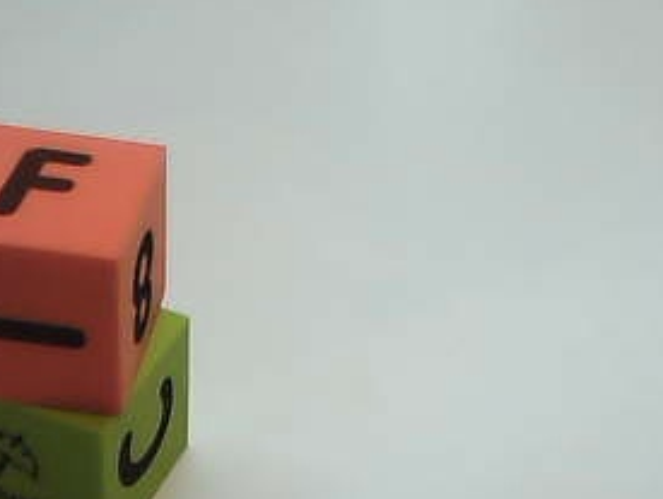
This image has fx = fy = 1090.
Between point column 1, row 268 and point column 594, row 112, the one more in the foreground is point column 1, row 268.
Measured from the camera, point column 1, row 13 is 56.4 cm away.
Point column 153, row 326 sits 30.0 cm from the camera.
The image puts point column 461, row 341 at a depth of 38.8 cm.
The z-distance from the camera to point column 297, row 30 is 57.8 cm.
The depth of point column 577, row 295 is 41.4 cm.
